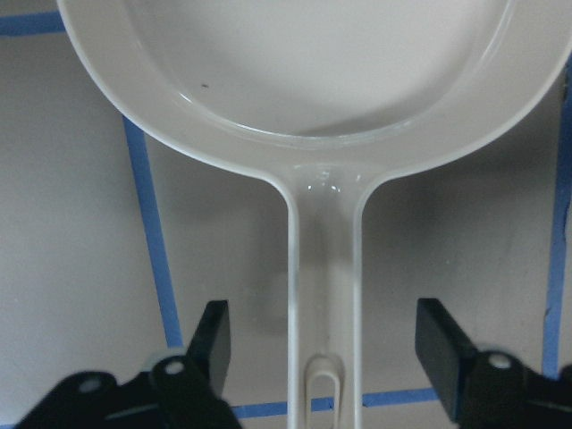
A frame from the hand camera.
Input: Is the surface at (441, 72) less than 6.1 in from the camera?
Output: no
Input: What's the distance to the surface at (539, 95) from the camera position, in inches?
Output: Roughly 6.6 in from the viewpoint.
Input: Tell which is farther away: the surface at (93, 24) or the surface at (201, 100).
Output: Looks like the surface at (201, 100).
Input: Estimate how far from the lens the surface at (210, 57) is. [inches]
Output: About 8.3 in.
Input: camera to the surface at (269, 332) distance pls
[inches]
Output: Close to 10.0 in.
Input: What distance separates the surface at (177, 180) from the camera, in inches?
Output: Estimated at 9.1 in.
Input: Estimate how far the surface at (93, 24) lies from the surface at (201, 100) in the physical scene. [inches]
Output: Close to 2.3 in.
